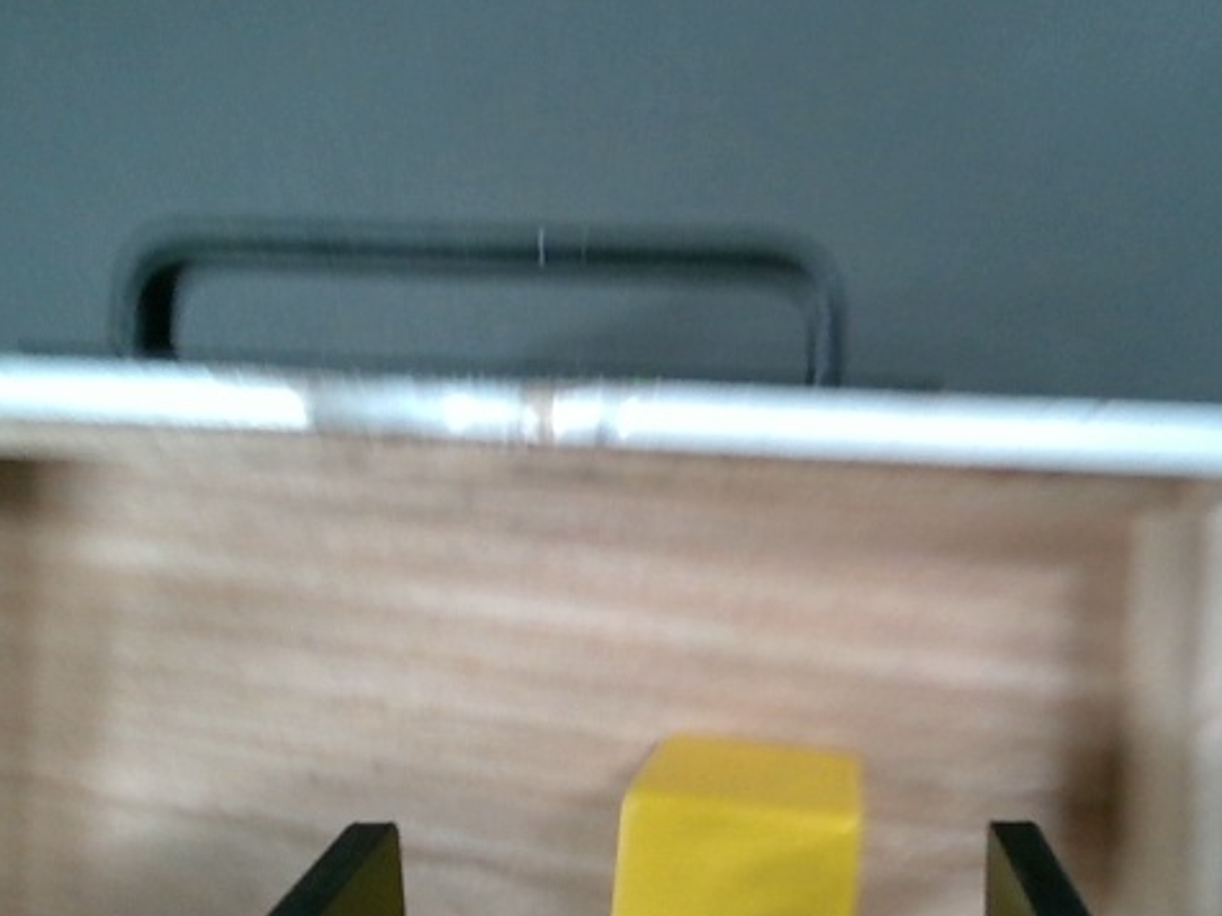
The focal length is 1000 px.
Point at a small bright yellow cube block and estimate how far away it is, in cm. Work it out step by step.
Position in the image: (737, 876)
Opposite edges: (617, 879), (855, 903)
Apparent size = sqrt((855 - 617)^2 + (903 - 879)^2) = 239 px
Physical size ≈ 4.5 cm
Depth = focal length * physical size / apparent size = 1000 * 4.5 / 239 = 18.8 cm
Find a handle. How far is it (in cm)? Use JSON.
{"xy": [227, 250], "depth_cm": 22.7}
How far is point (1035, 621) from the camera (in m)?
0.246
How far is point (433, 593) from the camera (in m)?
0.256
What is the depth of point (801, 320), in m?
0.347
